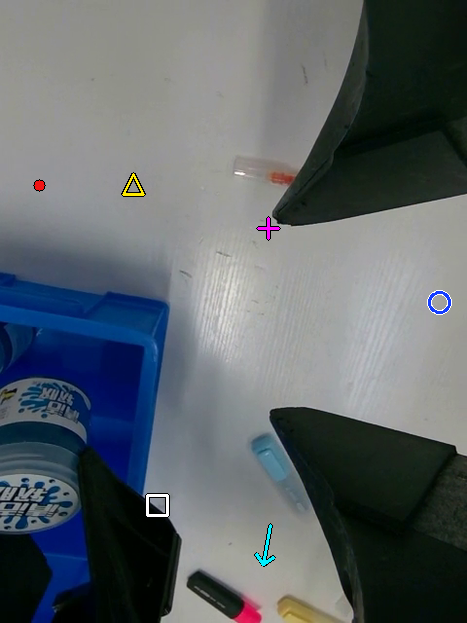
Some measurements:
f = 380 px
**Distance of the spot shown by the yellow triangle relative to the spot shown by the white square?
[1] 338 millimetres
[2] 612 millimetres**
1

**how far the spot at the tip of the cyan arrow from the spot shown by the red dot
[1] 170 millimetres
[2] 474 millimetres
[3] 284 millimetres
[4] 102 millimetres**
2

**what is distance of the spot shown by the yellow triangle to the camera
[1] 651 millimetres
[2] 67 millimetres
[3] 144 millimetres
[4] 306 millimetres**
4

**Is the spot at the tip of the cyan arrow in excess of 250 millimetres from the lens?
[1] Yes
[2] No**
1

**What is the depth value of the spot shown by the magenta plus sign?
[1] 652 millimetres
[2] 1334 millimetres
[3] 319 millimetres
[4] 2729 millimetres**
3

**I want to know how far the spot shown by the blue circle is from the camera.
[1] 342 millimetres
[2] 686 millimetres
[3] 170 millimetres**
1

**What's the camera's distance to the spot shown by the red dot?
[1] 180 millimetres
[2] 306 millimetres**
2

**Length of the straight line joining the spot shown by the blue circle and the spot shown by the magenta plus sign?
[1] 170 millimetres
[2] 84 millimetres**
1

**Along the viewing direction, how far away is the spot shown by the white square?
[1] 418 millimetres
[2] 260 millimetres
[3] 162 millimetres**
1

